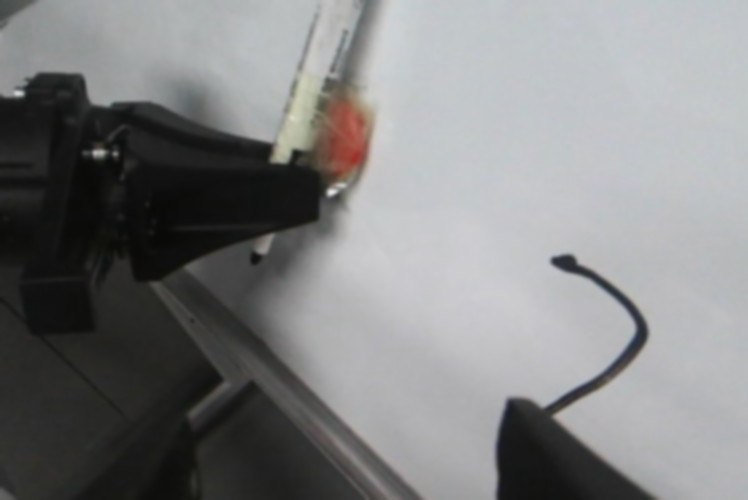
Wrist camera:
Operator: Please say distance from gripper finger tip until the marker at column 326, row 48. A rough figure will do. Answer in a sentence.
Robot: Distance is 17 cm.
